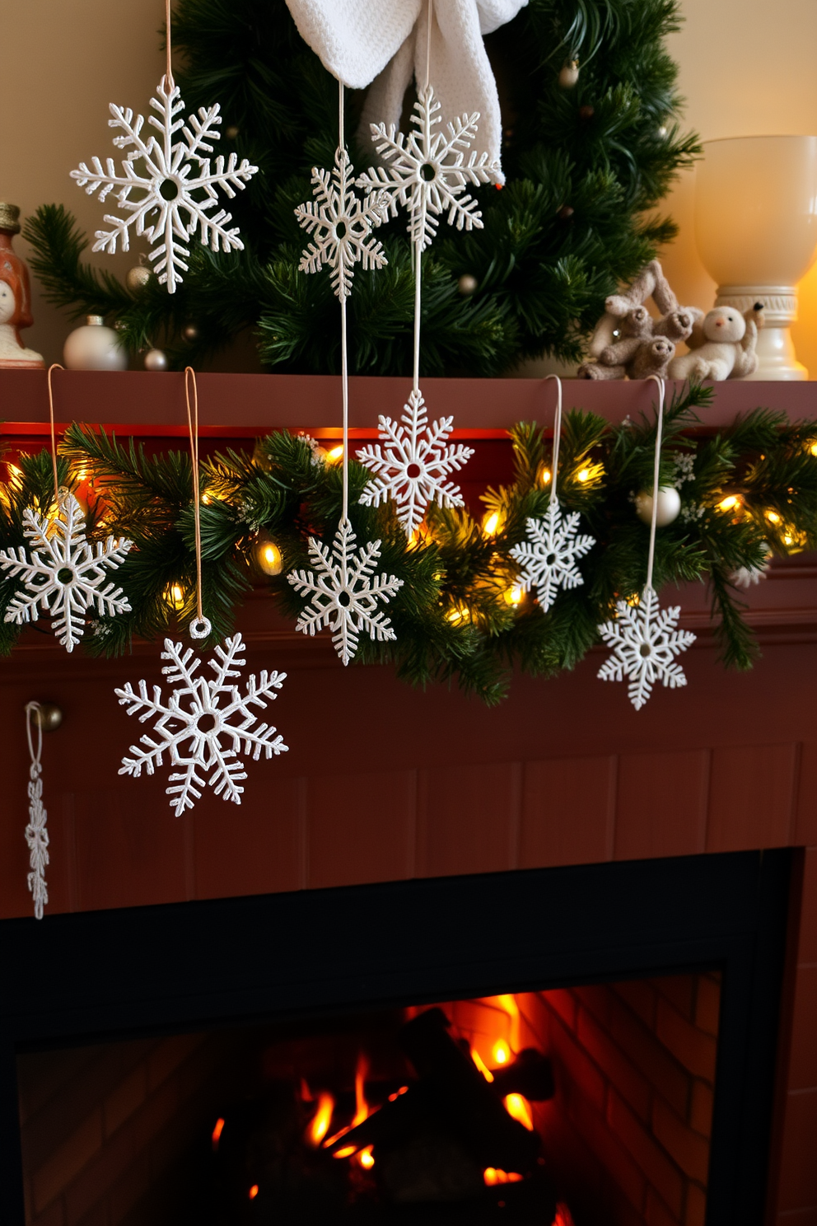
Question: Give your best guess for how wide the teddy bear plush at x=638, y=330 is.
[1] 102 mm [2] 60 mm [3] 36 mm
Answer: [2] 60 mm

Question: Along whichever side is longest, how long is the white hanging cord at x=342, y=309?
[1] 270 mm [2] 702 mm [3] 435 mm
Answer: [1] 270 mm

